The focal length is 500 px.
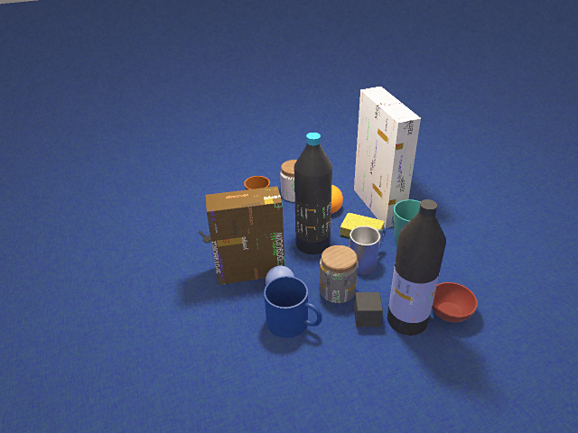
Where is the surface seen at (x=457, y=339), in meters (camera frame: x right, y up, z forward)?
(0.351, -0.257, 1.021)

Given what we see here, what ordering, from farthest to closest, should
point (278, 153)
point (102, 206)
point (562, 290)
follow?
point (278, 153), point (102, 206), point (562, 290)

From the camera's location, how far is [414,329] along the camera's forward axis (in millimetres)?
1022

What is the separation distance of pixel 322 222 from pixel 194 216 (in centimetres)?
39.2

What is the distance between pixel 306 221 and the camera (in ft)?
3.868

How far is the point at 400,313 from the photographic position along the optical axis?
1.005 m

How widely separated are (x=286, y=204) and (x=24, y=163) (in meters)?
0.868

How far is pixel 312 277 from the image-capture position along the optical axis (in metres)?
1.177

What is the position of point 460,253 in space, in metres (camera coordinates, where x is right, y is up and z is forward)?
(0.430, -0.092, 1.229)

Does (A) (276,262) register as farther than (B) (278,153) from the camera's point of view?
No

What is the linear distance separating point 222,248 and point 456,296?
1.742ft

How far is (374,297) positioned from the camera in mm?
1051

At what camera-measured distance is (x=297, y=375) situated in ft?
3.172

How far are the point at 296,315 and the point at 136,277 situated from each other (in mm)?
426

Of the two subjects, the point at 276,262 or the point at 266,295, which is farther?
the point at 276,262

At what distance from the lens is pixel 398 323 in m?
1.025

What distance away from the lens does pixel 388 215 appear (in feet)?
4.218
